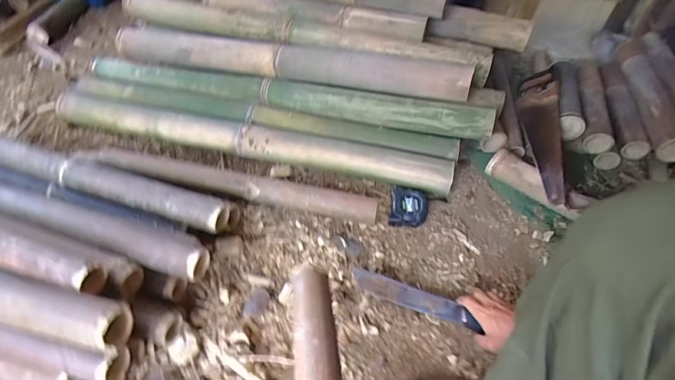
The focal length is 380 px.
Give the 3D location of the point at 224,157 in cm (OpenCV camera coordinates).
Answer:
(-28.2, -8.0, 95.2)

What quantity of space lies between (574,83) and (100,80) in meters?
1.294

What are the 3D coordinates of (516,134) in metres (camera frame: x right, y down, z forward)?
(0.450, -0.140, 0.956)

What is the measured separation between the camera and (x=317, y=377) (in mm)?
447

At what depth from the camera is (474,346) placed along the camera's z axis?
0.660 m

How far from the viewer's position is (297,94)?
910 mm

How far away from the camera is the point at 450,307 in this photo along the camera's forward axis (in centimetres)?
68.9

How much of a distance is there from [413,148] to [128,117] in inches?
27.70

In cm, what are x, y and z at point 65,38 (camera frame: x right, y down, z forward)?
(-90.9, -50.4, 127.0)

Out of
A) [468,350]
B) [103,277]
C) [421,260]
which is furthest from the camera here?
[421,260]

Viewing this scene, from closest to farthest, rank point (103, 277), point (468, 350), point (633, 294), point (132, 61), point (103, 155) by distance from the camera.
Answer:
point (633, 294) < point (103, 277) < point (468, 350) < point (103, 155) < point (132, 61)

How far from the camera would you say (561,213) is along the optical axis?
843 mm

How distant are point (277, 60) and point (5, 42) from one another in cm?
95.1

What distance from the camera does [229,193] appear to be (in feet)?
2.722

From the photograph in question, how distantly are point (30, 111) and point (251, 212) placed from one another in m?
0.720

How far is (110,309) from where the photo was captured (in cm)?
50.7

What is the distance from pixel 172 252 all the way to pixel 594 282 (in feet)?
1.930

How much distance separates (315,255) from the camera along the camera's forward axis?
2.487 feet

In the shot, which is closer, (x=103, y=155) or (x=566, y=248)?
(x=566, y=248)

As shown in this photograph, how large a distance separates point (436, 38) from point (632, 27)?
128.1cm

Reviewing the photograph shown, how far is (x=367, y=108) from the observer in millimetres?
893

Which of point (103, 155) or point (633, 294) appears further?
point (103, 155)

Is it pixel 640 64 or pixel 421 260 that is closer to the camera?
pixel 421 260
